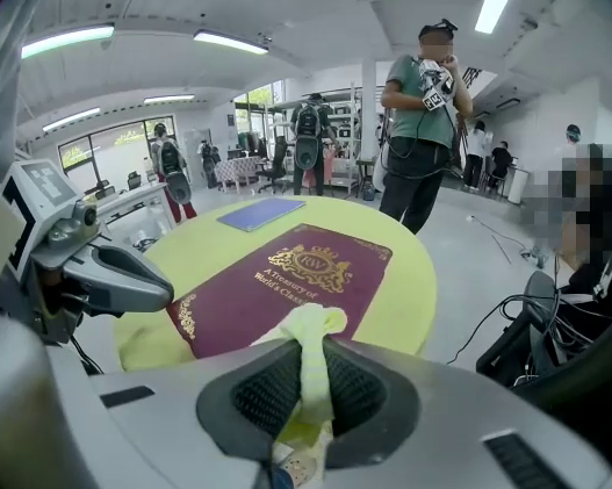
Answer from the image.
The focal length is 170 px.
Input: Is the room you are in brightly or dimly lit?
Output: Brightly lit.
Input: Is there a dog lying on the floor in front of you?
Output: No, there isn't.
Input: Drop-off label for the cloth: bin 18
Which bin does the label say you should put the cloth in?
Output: Bin 18.
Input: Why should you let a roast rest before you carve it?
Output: Resting helps the meat keep more of its juices when it is cut.
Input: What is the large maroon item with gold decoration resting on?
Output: It is resting on a round yellow table.
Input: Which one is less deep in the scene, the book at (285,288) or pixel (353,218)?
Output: the book at (285,288)
